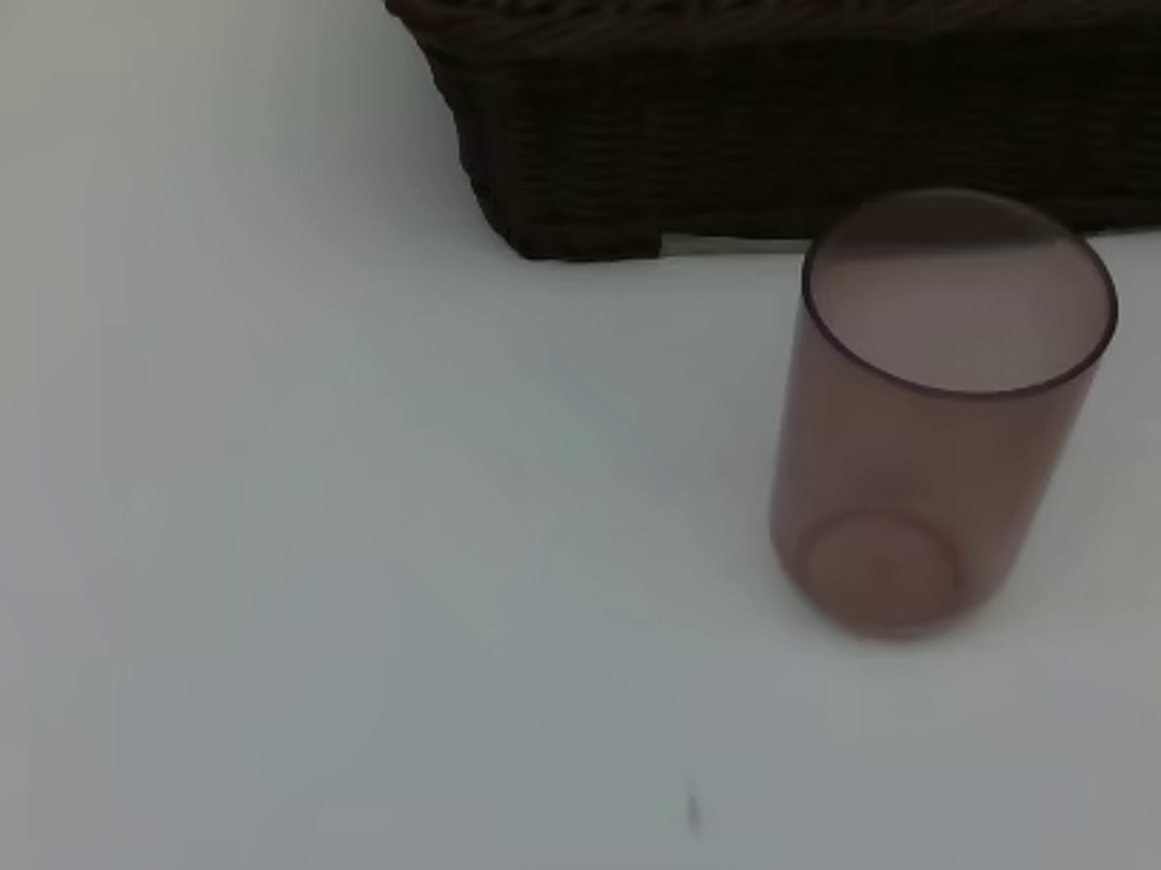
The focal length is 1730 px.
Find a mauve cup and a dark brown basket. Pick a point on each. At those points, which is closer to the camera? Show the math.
Mauve cup: at (957, 326), depth ~ 41.4 cm
Dark brown basket: at (646, 84), depth ~ 47.4 cm
Depths: 41.4 < 47.4
Closer: mauve cup
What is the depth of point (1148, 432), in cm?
49.7
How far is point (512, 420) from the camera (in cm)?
50.5
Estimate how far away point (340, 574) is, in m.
0.469
